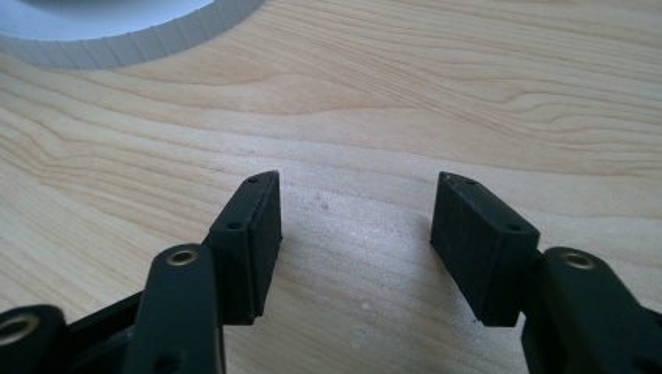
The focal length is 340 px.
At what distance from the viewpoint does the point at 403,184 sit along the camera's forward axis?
0.118 meters

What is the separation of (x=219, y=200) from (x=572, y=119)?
0.446ft

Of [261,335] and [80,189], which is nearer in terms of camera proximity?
[261,335]

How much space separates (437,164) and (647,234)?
0.067 meters

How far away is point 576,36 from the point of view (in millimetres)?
153

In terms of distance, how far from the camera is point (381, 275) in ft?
0.339

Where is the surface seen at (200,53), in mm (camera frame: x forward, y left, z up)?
(156, 60, 62)

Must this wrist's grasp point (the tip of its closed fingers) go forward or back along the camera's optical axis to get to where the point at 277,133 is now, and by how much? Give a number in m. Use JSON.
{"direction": "forward", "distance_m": 0.019}

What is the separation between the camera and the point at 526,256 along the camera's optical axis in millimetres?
67

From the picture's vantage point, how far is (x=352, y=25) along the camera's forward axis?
0.162 meters

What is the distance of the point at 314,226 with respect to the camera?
112 mm

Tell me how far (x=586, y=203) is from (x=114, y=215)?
16.0 cm

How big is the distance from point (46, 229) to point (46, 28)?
9.4 centimetres

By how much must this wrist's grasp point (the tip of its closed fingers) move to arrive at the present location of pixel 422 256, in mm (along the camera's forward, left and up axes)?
(-7, -20, -15)

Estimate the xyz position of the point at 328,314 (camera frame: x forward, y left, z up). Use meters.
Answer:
(0.098, 0.001, -0.037)

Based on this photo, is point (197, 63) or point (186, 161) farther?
point (197, 63)

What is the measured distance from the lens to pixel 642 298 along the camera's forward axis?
9.7cm

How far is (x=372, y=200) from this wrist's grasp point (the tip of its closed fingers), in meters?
0.007

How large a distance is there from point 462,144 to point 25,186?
0.532 ft

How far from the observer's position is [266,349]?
94 millimetres

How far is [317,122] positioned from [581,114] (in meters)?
0.103

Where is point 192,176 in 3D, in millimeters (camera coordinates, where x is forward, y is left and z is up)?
(123, 50, 4)

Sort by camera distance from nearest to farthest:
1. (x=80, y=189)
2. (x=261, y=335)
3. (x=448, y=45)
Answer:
(x=261, y=335)
(x=80, y=189)
(x=448, y=45)

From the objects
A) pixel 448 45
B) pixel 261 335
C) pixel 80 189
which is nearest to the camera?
pixel 261 335

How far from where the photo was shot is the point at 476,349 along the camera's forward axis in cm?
9.2

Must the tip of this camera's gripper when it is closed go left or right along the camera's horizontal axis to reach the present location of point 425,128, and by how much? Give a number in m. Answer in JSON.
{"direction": "right", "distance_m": 0.028}
